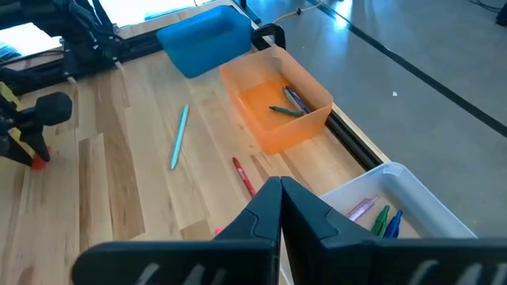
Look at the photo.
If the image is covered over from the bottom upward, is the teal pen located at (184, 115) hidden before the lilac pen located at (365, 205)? No.
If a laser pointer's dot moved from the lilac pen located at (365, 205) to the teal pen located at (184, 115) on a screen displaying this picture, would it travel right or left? Left.
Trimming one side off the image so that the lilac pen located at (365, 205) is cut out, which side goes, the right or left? Right.
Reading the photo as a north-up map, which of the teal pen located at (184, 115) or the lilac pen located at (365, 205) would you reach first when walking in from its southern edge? The lilac pen.
